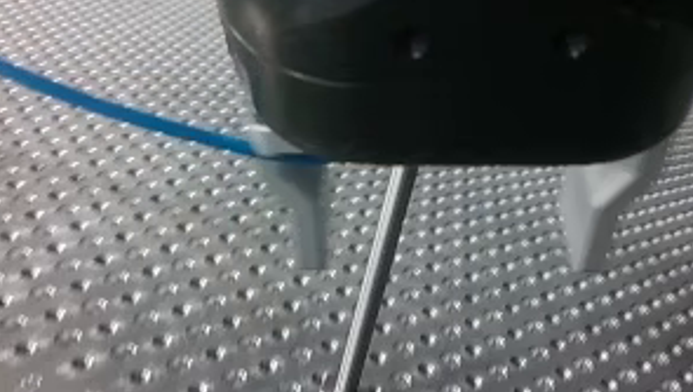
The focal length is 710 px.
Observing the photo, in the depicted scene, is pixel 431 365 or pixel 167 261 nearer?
pixel 431 365

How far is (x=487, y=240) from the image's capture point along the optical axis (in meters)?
0.389

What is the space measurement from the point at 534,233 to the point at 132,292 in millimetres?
228

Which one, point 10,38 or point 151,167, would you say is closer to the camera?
point 151,167

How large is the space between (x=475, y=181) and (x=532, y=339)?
16.2 cm

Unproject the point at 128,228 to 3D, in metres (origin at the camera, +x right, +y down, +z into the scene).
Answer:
(-0.098, 0.015, 0.331)

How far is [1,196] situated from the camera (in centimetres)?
33.4

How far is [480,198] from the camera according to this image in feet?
1.439

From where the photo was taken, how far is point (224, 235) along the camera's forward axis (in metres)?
0.343

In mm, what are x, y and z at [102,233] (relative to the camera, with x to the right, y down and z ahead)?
(-107, 17, 323)

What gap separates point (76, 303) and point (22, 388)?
0.046m

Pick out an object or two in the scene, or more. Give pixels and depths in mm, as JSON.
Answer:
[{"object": "thin round steel post", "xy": [372, 282], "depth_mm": 232}]

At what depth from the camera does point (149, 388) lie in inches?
9.75

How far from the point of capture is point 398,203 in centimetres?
21.9

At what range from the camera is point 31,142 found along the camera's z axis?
0.384 m

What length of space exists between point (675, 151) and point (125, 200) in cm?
47.6

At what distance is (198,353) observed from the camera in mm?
268

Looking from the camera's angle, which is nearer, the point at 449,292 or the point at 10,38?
the point at 449,292
